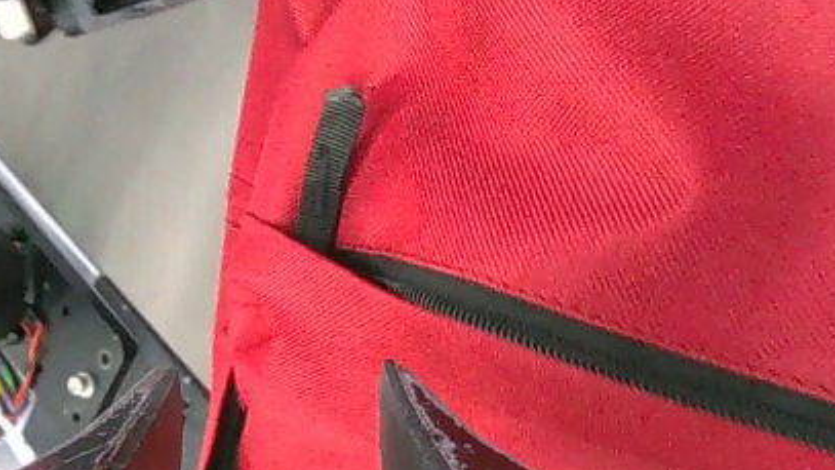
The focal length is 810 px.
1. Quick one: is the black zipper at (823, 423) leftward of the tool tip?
no
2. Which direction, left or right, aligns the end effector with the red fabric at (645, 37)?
right
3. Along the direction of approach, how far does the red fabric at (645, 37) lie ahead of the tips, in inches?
approximately 2.4 in
